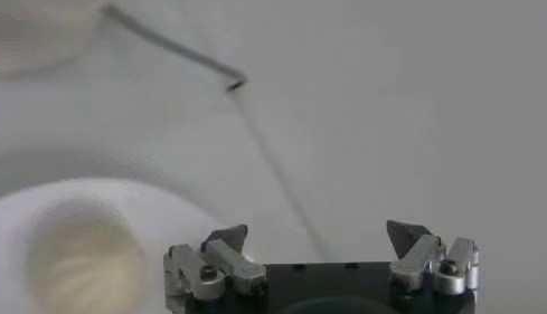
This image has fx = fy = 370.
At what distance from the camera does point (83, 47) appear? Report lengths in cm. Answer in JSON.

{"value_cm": 45.5}

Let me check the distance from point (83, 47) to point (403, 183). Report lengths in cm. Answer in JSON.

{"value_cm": 42.6}

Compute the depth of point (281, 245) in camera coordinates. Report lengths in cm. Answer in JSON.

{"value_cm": 50.5}

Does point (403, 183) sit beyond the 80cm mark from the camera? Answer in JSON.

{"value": false}

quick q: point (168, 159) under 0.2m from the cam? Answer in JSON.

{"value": false}

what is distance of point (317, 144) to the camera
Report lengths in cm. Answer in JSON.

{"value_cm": 52.6}

